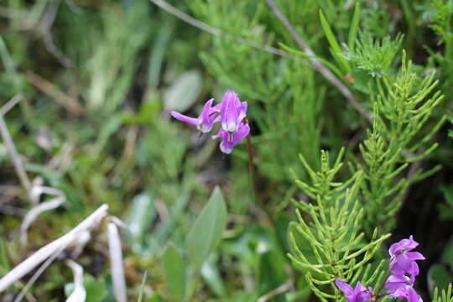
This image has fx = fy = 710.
In this image, the depth of the flower cluster @ (x=224, y=116) is roughly 380 mm.
In reality, the conifer-like sprig @ (x=397, y=142) is 38 mm wide.
The image puts the dried white stick @ (x=39, y=208) at a depth of 506 mm.
To fit around the small purple flower @ (x=202, y=118), the fingers should spread 16 mm.
To fit around the flower cluster @ (x=224, y=116), the fingers should spread 43 mm.
Measured along its longest side, the small purple flower @ (x=202, y=118) is about 24 mm.
The green leaf @ (x=207, y=229) has a depth from the camera of 458 mm.
Going straight from the flower cluster @ (x=224, y=116) to the thin green stem @ (x=257, y=195) covers 71 mm.
